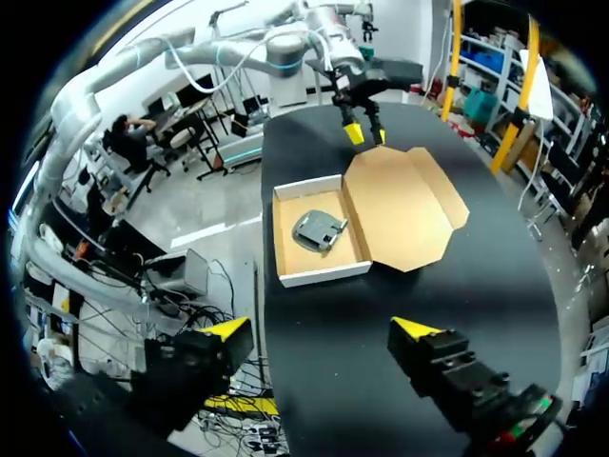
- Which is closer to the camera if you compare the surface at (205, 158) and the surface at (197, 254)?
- the surface at (197, 254)
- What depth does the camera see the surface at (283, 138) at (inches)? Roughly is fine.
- 22 in
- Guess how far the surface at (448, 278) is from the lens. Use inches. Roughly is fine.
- 12 in
